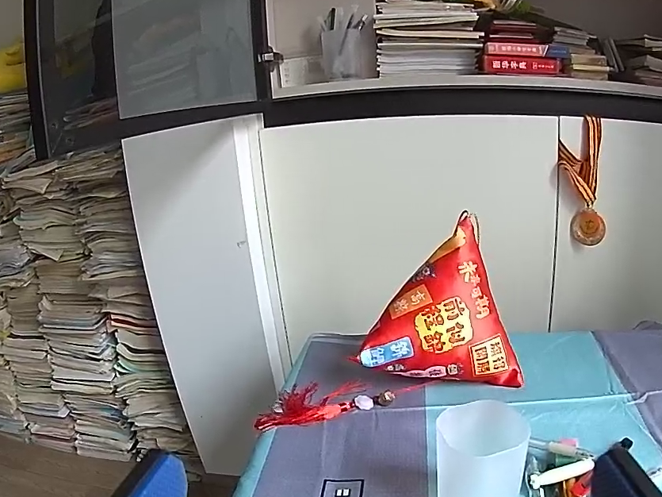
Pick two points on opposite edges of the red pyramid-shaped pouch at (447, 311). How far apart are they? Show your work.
Physical size: about 15.6 cm
Edge pixels: (365, 337), (493, 298)
Apparent size = sqrt((493 - 365)^2 + (337 - 298)^2) = 134 px
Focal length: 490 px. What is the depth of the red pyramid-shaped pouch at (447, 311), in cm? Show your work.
Distance from the camera = focal length * physical size / apparent size = 490 * 15.6 / 134 = 57.0 cm
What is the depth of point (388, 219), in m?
0.85
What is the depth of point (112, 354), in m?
1.06
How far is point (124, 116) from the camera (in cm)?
42.4
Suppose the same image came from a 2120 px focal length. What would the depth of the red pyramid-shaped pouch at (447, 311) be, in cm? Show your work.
Distance from the camera = focal length * physical size / apparent size = 2120 * 15.6 / 134 = 246.8 cm
